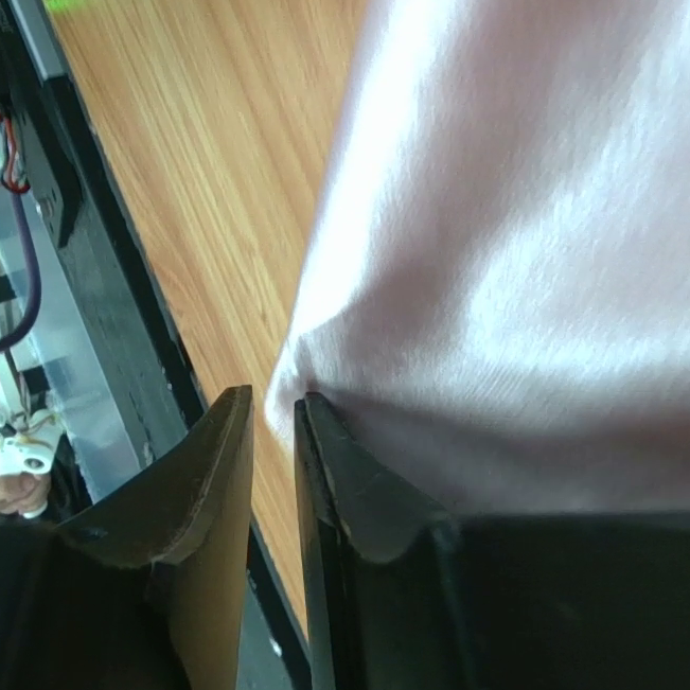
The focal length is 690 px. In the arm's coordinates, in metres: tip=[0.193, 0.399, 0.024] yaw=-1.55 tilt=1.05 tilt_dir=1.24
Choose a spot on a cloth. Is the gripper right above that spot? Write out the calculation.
Cloth: pixel (629, 315)
Going straight down, the gripper lands at: (326, 380)
Offset right in the picture ≈ 0.064 m
Offset up in the picture ≈ 0.053 m
Picture right, in the arm's axes = (cos(yaw), sin(yaw)) = (cos(-1.55), sin(-1.55)) = (0.021, -1.000)
Picture up, in the arm's axes = (-sin(yaw), cos(yaw)) = (1.000, 0.021)
Move = offset right × picture right + offset up × picture up = 0.064 × (0.021, -1.000) + 0.053 × (1.000, 0.021) = (0.054, -0.063) m
Goal = tip + move = (0.193, 0.399) + (0.054, -0.063) = (0.247, 0.336) m
Length of the move = √(0.054² + (-0.063)²) = 0.083 m
Lined up (within 0.02 m)? 0.083 ≥ 0.02, so no
